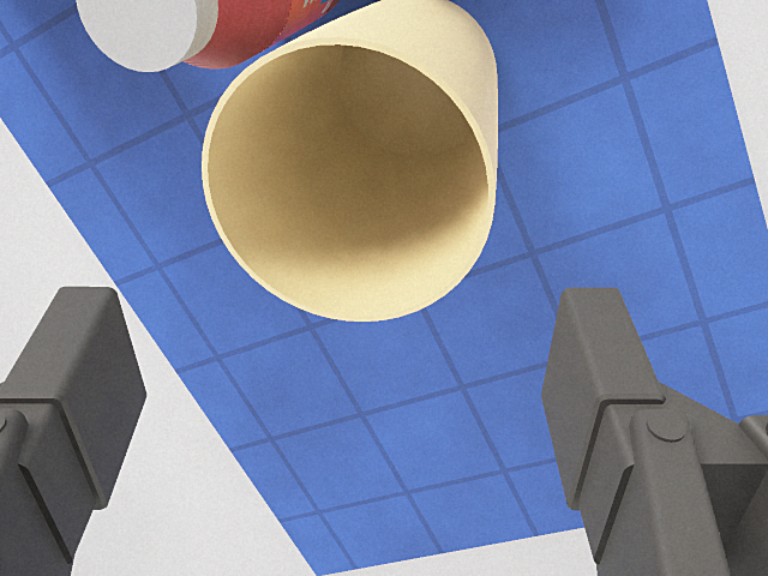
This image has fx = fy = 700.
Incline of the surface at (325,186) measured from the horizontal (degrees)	88
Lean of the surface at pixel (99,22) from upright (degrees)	90
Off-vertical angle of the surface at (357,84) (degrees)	90
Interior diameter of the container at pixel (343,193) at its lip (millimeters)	72
